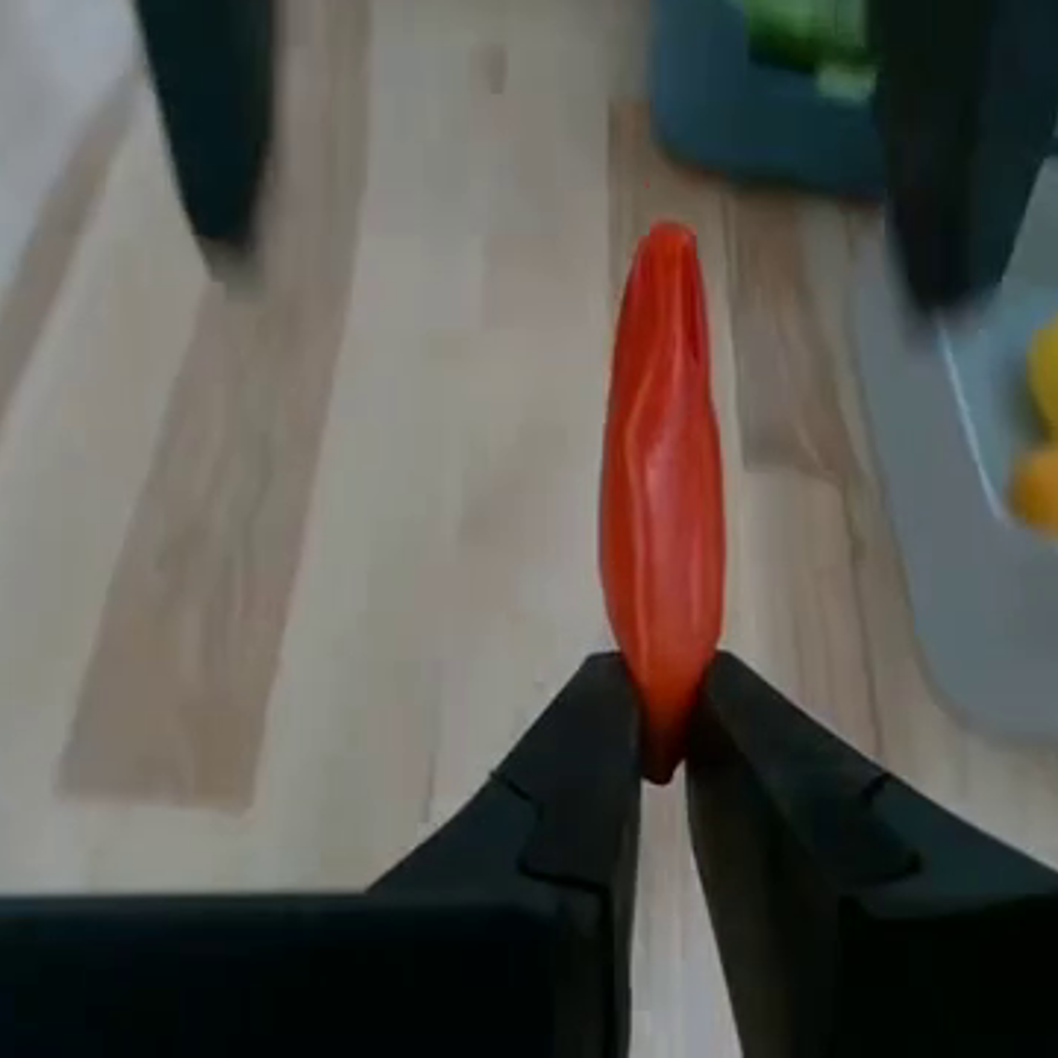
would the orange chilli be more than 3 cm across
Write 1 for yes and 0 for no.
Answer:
0
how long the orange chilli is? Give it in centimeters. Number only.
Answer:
6.1
